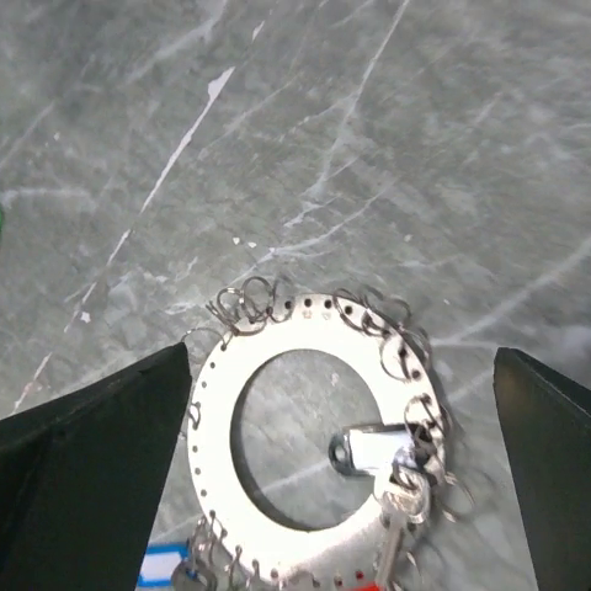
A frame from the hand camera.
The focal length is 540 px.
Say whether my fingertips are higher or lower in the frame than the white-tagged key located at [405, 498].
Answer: higher
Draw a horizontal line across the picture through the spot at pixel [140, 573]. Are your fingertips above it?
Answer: yes
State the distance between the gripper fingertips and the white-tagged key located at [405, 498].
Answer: 114 mm
